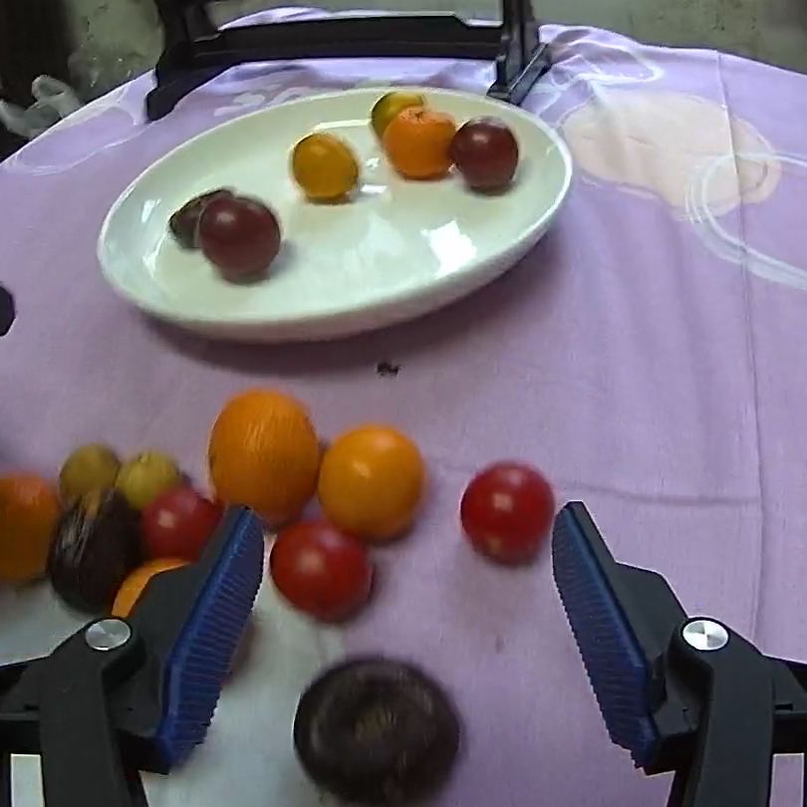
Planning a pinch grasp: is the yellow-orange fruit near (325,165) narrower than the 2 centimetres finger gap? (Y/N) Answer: N
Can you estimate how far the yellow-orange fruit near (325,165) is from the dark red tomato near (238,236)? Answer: 7.6 centimetres
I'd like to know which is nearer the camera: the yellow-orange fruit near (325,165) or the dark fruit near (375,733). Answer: The dark fruit
